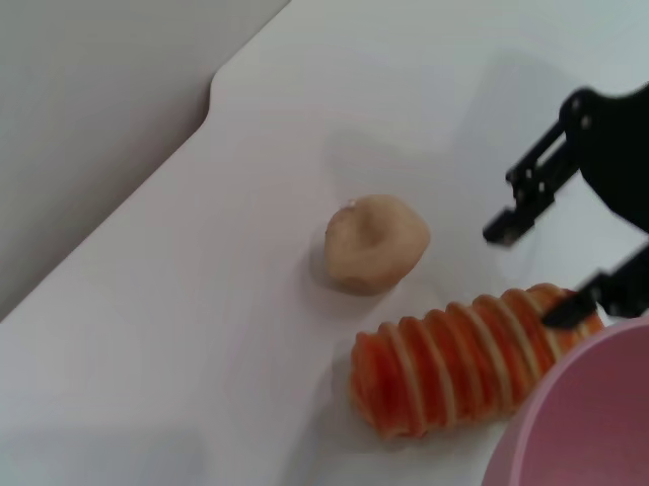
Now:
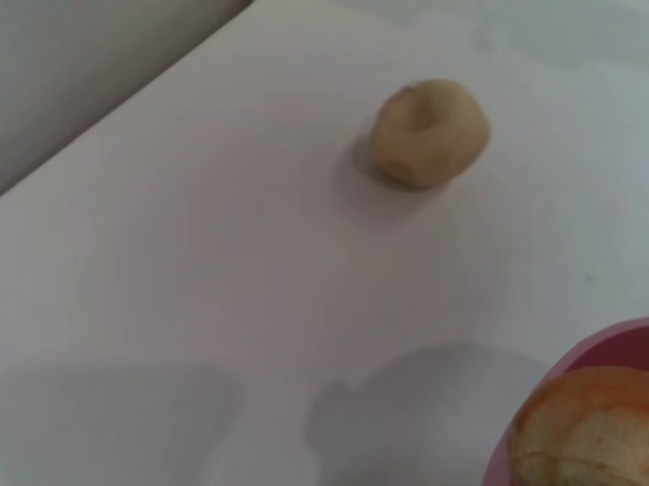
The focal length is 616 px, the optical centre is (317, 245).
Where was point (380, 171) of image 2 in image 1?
[336, 280]
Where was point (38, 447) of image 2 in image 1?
out of view
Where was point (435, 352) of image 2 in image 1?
[404, 458]
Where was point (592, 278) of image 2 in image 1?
hidden
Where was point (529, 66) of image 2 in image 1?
[463, 159]
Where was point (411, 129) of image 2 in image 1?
[358, 244]
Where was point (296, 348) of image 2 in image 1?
[273, 472]
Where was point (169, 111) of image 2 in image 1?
[132, 245]
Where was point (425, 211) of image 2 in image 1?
[381, 315]
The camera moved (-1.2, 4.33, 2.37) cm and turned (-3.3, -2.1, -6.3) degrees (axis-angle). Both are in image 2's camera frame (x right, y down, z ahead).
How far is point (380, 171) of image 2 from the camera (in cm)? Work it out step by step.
Match in image 1: (336, 280)
Lens distortion: small
Corrected for the turn = (336, 280) rotated by (3.3, 2.1, 6.3) degrees = (357, 248)
Disparity in y = 248 - 171 = 77 px
Pixels from centre = 248 - 245 = 3 px
Depth = (focal length * move down - pixels from centre * move ahead) / disparity = (616 * 4.33 - 3 * 2.37) / 77 = (2667.28 - 7.11) / 77 = 2660.17 / 77 = 34.5 cm
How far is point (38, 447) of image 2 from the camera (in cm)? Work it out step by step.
Match in image 1: out of view, so can't triangulate
Depth by eye: about 25.4 cm
